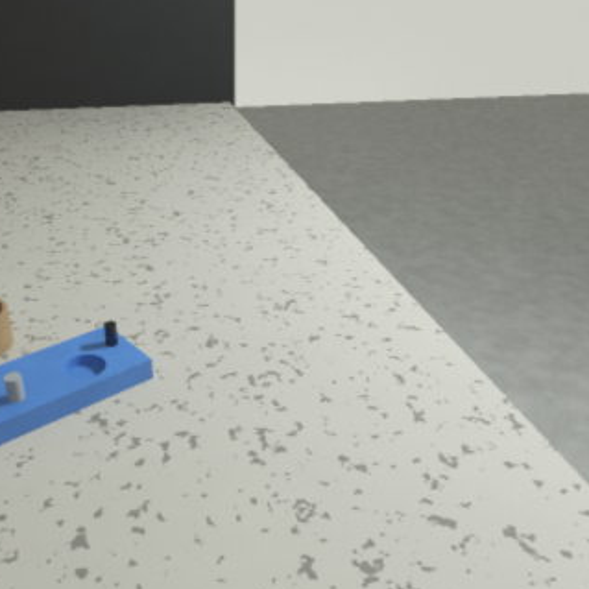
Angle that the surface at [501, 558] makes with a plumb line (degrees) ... 90°
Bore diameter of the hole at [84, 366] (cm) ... 3.2 cm
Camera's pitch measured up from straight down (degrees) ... 62°
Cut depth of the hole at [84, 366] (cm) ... 0.9 cm
